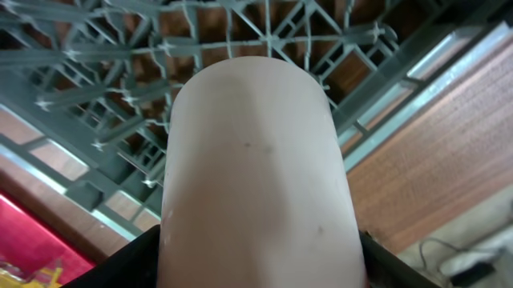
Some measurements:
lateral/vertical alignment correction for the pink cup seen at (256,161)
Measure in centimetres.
0 to the right, then 4 up
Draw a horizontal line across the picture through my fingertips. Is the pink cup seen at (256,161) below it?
no
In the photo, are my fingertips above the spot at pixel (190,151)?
no
